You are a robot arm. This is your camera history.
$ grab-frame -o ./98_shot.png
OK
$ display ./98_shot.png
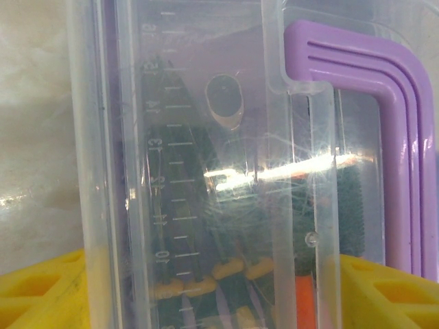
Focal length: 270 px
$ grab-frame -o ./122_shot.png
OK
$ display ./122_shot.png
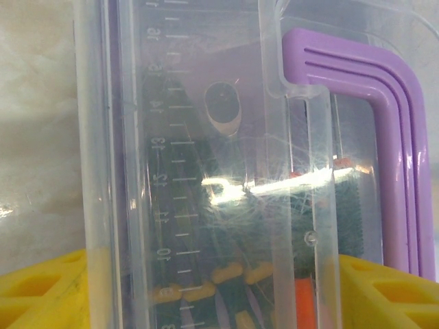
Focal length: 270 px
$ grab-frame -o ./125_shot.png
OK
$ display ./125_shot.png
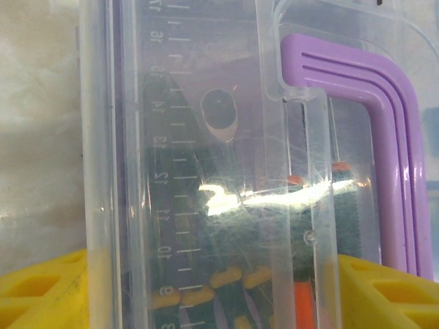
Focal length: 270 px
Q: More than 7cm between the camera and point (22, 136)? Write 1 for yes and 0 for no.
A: 1
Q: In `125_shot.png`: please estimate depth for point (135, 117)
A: Maybe 9.5cm.
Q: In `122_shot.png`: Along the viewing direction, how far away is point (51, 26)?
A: About 16.8cm from the camera.
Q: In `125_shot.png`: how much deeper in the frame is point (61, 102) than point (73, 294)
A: The gap is 9.5cm.
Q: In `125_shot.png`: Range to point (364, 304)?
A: 6.8cm.
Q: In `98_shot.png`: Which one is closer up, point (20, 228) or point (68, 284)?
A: Looks like point (68, 284).
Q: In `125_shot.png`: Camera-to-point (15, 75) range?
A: 15.3cm or so.
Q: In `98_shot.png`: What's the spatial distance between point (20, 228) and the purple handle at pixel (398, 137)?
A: Estimated: 19.5cm.
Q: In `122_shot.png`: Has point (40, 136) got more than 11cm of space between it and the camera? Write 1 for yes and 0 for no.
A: 1
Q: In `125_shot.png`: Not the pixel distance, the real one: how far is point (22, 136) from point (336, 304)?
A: About 17.4cm apart.
